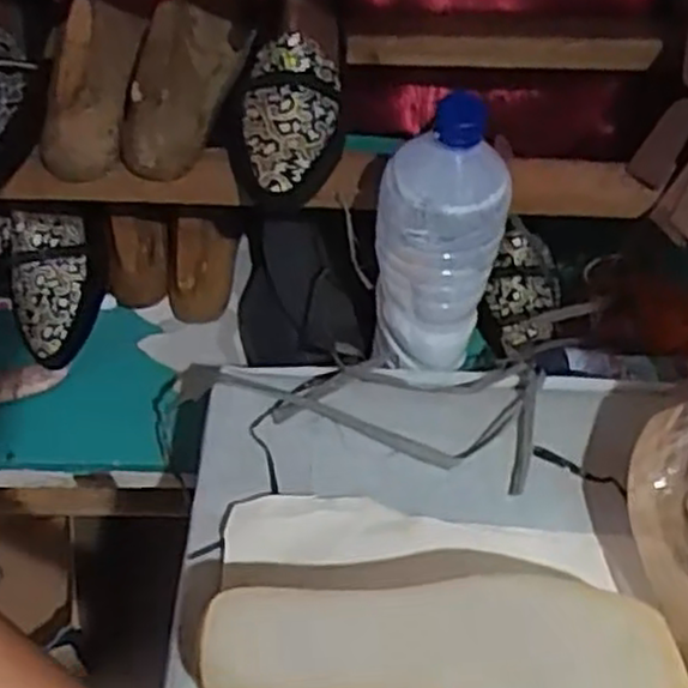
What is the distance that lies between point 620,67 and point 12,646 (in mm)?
652

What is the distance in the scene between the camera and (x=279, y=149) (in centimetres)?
61.3

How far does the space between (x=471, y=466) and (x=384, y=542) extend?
0.077m

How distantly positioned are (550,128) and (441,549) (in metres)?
0.496

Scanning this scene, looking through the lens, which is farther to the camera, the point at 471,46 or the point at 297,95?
the point at 471,46

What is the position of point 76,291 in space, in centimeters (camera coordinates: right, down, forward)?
(-22.7, -4.4, 75.5)

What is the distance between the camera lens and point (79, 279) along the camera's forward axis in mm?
761

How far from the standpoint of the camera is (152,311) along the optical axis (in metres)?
0.828

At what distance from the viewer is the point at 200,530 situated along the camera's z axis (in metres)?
0.558

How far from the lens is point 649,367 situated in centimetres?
70.4

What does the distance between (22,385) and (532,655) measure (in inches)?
19.53

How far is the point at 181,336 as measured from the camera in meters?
0.802

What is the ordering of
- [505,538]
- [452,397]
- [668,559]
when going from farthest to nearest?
[452,397]
[505,538]
[668,559]

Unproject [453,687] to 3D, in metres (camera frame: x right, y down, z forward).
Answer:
(0.055, 0.171, 0.445)

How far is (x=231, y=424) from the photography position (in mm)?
594

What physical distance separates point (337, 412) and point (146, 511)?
59.6 cm

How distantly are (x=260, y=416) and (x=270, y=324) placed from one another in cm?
21.1

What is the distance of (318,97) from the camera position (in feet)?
2.055

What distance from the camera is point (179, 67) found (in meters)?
0.619

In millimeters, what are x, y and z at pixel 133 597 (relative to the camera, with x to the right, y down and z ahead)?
(-272, 328, 1157)

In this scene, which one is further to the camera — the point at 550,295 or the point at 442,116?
the point at 550,295

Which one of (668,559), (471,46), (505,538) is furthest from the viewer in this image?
(471,46)

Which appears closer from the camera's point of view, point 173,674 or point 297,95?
point 173,674
